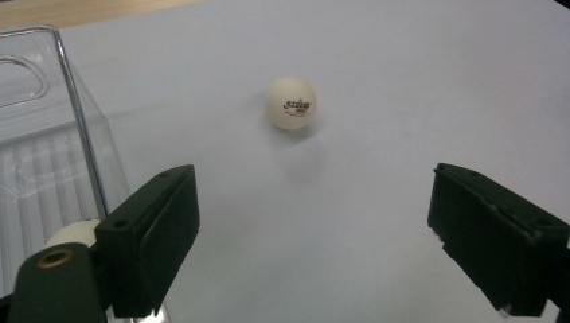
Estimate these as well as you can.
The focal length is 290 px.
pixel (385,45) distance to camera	12.3 inches
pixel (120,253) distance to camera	2.5 inches
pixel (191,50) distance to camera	10.7 inches
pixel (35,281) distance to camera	2.2 inches
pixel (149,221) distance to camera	2.8 inches
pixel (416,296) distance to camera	7.0 inches
